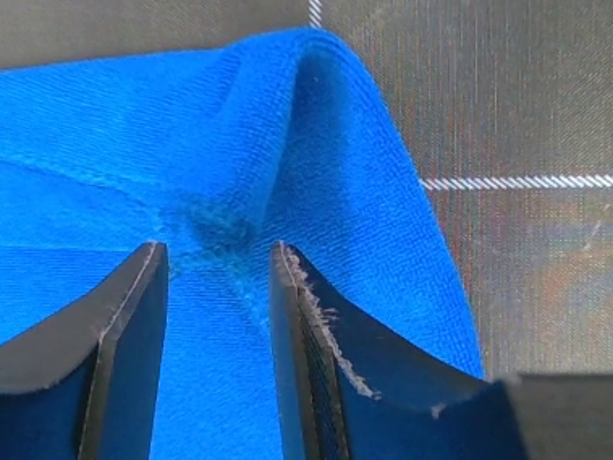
i need the depth for the spot at 277,196
Give it in centimeters. Answer in JSON.
Answer:
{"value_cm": 16.9}
i need the depth for the spot at 463,219
Give it in centimeters. Answer in JSON.
Answer:
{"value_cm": 17.5}
i need the depth for the spot at 0,49
Give it in centimeters. Answer in JSON.
Answer:
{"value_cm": 18.7}
i need the depth for the spot at 571,247
Give it in centimeters. Answer in JSON.
Answer:
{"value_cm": 17.3}
i need the depth for the spot at 568,321
Give it in centimeters. Answer in JSON.
Answer:
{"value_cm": 17.6}
i need the depth for the spot at 67,250
Give it in centimeters. Answer in JSON.
Answer:
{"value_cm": 18.9}
